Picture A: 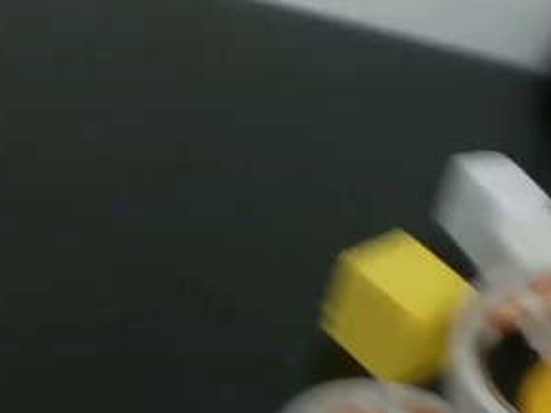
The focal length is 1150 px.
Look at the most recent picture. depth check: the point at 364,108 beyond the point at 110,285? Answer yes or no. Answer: yes
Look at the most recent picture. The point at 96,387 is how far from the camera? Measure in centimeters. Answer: 38.9
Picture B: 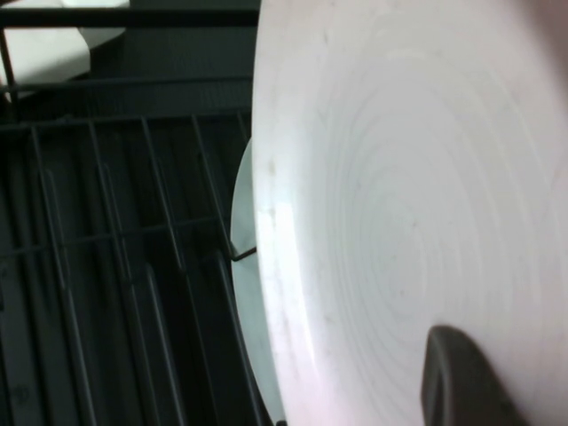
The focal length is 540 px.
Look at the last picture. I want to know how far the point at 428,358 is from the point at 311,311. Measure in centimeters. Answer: 9.4
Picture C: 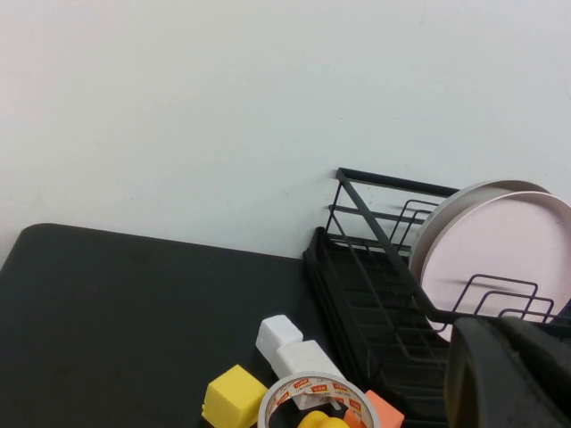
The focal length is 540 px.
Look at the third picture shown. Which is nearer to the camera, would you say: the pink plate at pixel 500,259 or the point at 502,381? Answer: point at 502,381
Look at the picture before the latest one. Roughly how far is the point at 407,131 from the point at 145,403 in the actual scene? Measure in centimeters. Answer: 21.2
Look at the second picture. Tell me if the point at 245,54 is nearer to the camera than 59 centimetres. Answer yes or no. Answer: yes
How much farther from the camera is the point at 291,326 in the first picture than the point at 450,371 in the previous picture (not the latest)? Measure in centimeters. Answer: 34.4
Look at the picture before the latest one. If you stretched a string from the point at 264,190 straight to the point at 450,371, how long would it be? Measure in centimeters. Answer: 13.1
